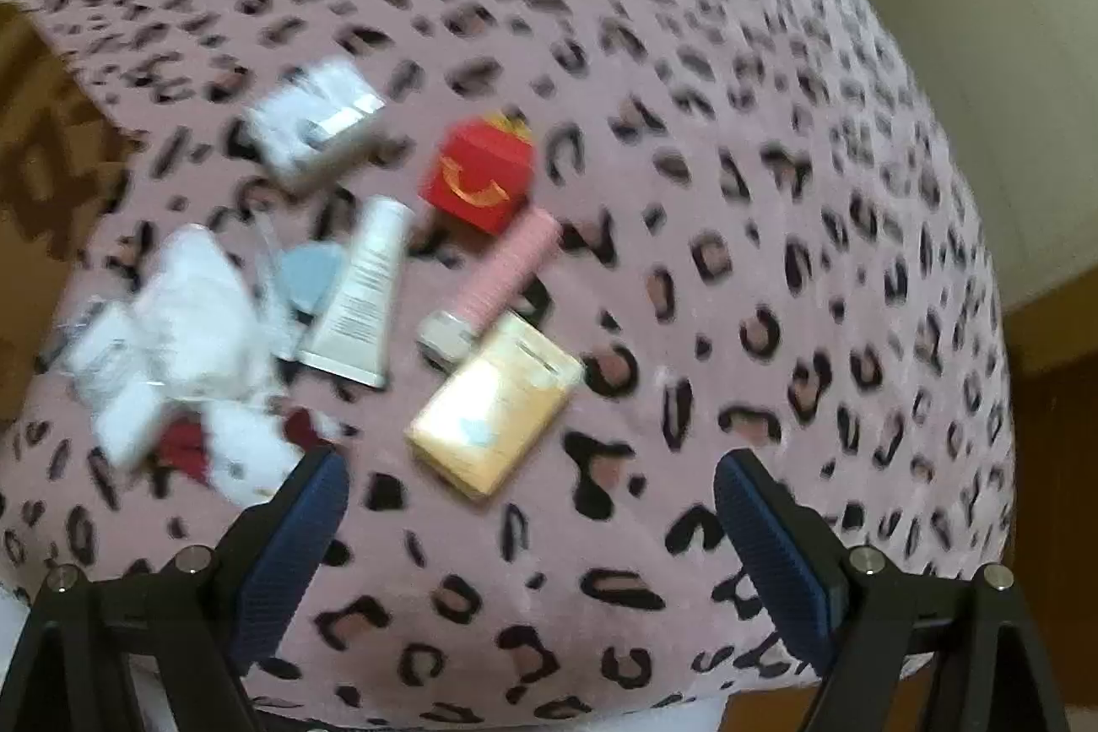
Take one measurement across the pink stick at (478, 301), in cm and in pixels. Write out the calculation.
Real size ≈ 10.3 cm
Endpoints: (429, 355), (555, 219)
Size in the image = √((555 − 429)² + (355 − 219)²) = 185 px
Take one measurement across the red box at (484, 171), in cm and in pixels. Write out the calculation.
Real size ≈ 5.6 cm
Endpoints: (438, 151), (529, 191)
Size in the image = √((529 − 438)² + (191 − 151)²) = 99 px
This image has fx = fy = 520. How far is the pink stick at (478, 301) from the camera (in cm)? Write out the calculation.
Depth = focal length × real size ÷ size in the image = 520 × 10.3 ÷ 185 = 29.0 cm
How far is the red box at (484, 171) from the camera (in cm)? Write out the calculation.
Depth = focal length × real size ÷ size in the image = 520 × 5.6 ÷ 99 = 29.4 cm
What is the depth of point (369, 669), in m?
0.220
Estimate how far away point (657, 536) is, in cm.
26.2
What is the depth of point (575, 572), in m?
0.252
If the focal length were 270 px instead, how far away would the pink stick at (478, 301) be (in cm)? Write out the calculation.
Depth = focal length × real size ÷ size in the image = 270 × 10.3 ÷ 185 = 15.0 cm
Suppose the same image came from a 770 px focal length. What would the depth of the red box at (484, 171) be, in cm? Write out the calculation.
Depth = focal length × real size ÷ size in the image = 770 × 5.6 ÷ 99 = 43.6 cm
